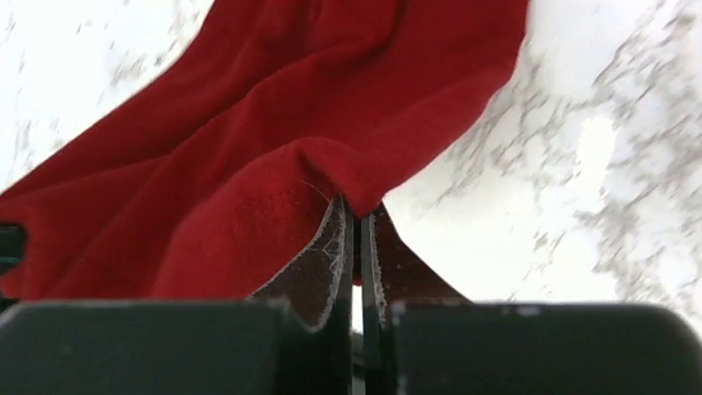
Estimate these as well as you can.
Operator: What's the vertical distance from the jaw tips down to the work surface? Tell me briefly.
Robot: I'd estimate 0.174 m.
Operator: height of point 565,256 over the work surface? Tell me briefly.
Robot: It's 0.000 m up.
